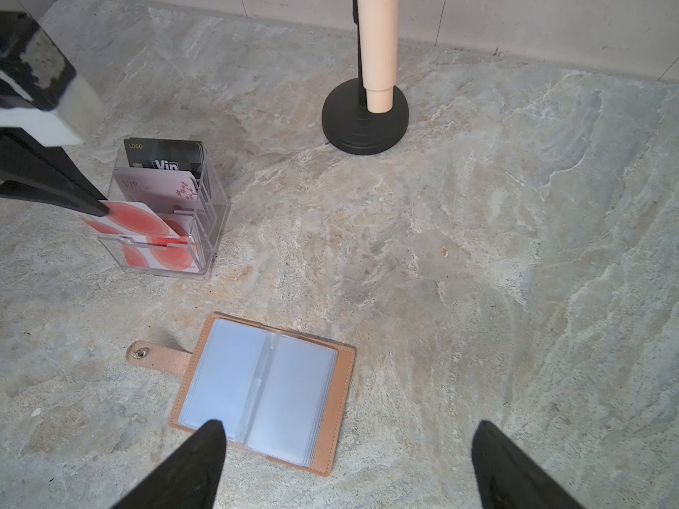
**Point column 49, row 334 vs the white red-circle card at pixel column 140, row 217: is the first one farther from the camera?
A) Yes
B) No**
A)

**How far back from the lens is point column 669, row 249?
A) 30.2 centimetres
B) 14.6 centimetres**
A)

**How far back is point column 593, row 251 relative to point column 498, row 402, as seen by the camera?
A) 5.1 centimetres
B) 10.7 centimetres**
A)

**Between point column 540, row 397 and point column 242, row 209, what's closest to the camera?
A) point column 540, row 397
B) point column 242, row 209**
A)

